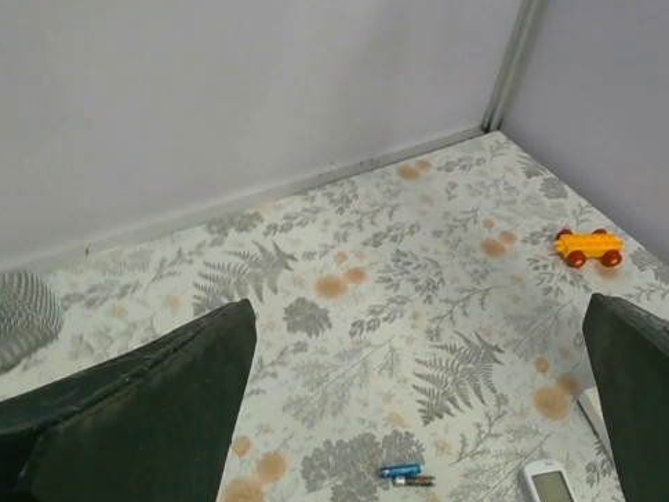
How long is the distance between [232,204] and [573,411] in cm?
54.1

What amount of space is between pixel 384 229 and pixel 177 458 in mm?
781

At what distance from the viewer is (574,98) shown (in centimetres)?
97.3

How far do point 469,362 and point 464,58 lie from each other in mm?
531

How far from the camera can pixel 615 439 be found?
12.0 centimetres

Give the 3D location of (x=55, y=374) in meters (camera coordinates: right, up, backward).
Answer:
(-0.286, -0.128, -0.674)

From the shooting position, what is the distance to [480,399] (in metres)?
0.69

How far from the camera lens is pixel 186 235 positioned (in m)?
0.84

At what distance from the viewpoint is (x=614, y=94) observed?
0.90 metres

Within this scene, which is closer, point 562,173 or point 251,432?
point 251,432

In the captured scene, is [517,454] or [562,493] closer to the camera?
[562,493]

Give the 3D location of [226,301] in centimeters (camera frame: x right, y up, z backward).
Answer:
(-12.8, -6.1, -76.1)

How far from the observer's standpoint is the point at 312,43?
2.589 ft

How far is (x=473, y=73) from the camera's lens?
1.02 metres

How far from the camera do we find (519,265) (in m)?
0.86

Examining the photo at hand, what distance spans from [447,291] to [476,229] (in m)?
0.15

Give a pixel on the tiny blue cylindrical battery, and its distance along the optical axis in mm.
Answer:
[399,470], 614 mm

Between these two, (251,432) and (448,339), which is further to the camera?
(448,339)
